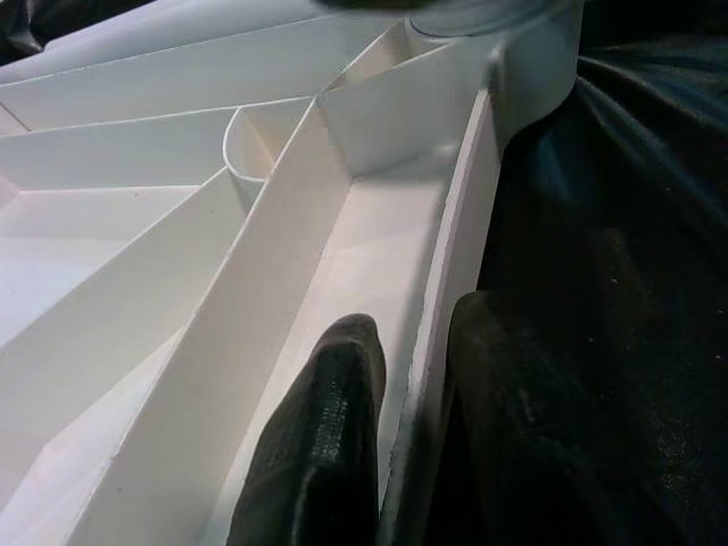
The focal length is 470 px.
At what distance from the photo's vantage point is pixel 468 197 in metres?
0.12

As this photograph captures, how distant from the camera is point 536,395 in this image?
6.4 cm

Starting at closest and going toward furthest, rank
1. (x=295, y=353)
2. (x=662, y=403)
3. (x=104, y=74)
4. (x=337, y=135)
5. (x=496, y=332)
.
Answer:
1. (x=496, y=332)
2. (x=662, y=403)
3. (x=295, y=353)
4. (x=337, y=135)
5. (x=104, y=74)

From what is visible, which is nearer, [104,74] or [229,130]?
[229,130]

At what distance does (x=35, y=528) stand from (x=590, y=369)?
6.33 inches

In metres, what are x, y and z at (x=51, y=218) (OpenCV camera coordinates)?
(-0.187, -0.032, 0.272)

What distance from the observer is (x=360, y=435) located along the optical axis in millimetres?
64

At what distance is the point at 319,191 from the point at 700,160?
0.410ft

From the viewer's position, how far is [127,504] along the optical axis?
0.318 feet

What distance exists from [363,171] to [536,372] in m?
0.14

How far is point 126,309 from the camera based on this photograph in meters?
0.16

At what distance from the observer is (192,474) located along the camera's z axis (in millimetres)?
112

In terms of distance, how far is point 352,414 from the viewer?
65 mm

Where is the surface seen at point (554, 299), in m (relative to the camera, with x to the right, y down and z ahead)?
(0.052, 0.008, 0.128)

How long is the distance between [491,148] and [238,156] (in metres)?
0.10

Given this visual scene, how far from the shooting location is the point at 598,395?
107 millimetres

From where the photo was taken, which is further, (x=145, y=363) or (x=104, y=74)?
(x=104, y=74)

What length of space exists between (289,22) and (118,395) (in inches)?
6.68

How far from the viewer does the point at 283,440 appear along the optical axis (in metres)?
0.06

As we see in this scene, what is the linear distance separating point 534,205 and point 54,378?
166 mm

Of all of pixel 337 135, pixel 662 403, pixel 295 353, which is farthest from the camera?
pixel 337 135

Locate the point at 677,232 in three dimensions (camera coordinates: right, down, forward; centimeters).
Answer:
(8.7, -1.1, 13.0)

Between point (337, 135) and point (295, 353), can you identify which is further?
point (337, 135)
